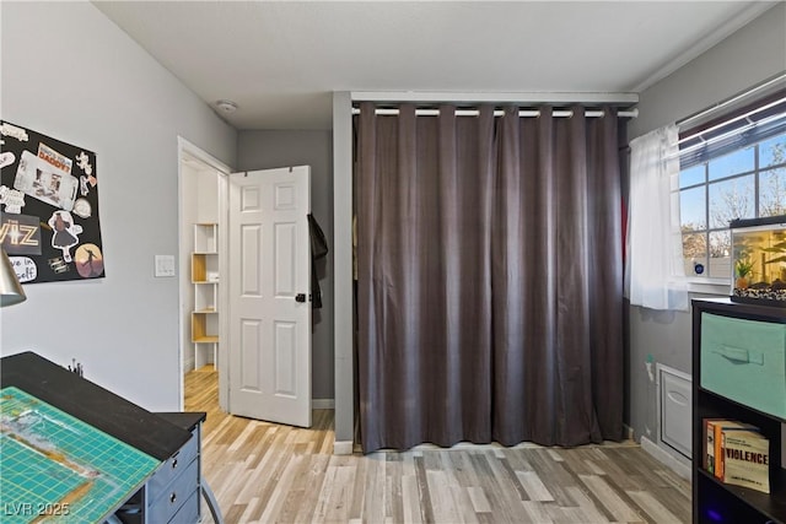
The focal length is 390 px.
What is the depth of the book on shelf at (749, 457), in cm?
163.5
